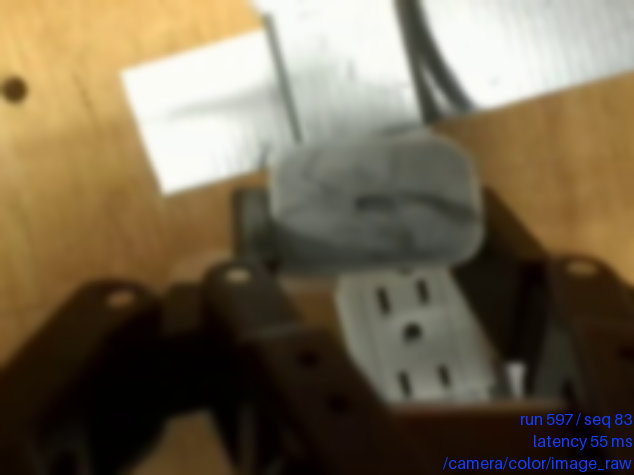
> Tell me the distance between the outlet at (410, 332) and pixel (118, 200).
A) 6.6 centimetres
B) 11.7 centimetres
B)
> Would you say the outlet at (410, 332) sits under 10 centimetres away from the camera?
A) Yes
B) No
B)
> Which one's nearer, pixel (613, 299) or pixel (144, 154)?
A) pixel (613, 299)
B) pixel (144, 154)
A)
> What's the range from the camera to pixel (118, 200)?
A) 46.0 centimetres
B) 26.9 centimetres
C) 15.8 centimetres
B)
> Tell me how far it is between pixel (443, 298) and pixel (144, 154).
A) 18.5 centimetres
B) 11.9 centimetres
B)
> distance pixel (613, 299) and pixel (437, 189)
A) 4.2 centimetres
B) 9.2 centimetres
A)
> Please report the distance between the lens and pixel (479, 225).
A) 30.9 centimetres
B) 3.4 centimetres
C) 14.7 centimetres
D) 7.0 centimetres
C)
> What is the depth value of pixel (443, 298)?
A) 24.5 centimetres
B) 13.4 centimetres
A)
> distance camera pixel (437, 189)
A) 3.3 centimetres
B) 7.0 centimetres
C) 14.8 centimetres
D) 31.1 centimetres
C)
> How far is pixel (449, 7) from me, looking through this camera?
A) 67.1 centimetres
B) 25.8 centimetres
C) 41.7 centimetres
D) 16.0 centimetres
B)
